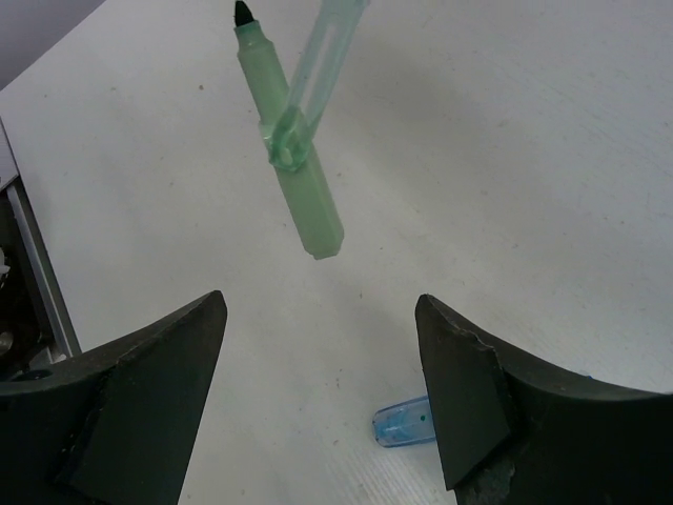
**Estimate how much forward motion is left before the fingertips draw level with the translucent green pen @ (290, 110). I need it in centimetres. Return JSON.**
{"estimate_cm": 2.2}

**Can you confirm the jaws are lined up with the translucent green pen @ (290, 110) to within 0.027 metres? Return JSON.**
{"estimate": false}

